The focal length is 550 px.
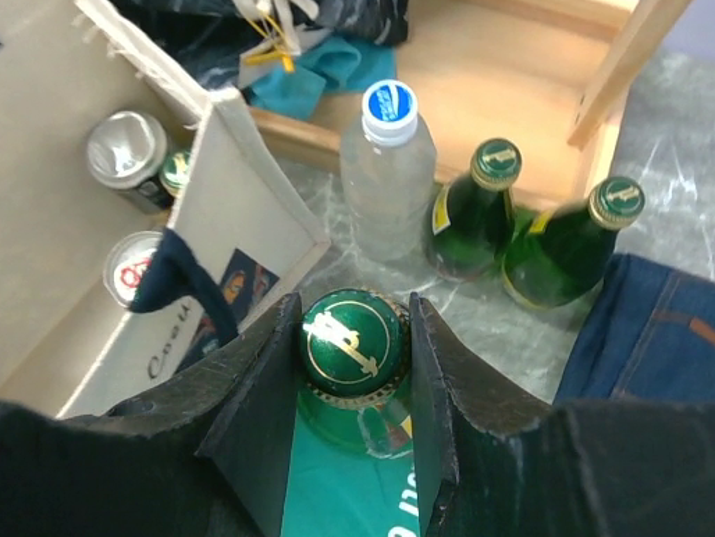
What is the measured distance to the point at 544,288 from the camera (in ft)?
1.308

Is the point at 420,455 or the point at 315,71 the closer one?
the point at 420,455

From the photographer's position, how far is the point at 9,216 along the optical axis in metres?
0.368

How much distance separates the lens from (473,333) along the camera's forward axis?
465 millimetres

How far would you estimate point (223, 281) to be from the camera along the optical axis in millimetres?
329

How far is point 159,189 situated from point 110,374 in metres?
0.176

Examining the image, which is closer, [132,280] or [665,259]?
[132,280]

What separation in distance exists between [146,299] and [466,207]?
209 millimetres

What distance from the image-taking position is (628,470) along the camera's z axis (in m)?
0.031

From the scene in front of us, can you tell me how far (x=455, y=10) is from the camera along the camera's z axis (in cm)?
53.9

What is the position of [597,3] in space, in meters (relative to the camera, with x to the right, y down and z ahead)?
(0.223, -0.246, 0.486)

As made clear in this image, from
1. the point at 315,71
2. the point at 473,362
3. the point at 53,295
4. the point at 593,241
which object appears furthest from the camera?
the point at 315,71

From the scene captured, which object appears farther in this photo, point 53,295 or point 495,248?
point 53,295

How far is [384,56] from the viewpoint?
52.2 centimetres

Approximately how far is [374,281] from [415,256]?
4.2 cm

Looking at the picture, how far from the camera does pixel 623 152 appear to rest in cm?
50.0

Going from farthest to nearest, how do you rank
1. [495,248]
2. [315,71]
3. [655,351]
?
1. [315,71]
2. [655,351]
3. [495,248]

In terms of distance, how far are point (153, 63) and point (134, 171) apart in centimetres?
10.5

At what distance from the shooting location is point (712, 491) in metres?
0.031

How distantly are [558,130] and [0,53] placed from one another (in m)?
0.436

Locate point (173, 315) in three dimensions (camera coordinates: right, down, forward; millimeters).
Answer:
(-92, 23, 276)

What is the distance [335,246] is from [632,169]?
0.284 m

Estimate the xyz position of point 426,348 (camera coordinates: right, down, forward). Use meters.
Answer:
(0.014, 0.016, 0.109)
